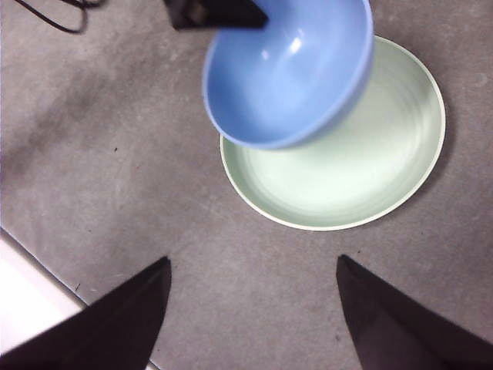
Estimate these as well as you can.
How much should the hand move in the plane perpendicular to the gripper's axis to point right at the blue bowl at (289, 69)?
29 mm right and 56 mm up
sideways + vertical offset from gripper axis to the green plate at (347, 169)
87 mm right and 31 mm down
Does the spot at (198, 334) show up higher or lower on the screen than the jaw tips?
lower
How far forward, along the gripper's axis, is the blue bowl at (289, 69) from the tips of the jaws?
~193 mm
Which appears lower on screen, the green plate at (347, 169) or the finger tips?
the finger tips
